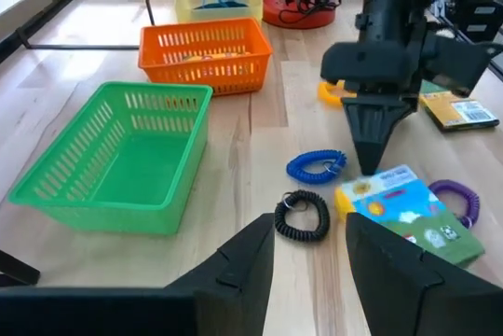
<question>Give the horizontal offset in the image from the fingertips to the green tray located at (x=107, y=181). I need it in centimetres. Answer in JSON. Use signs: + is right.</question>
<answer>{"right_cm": -18.0}</answer>
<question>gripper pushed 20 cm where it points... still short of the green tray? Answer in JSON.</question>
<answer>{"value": false}</answer>
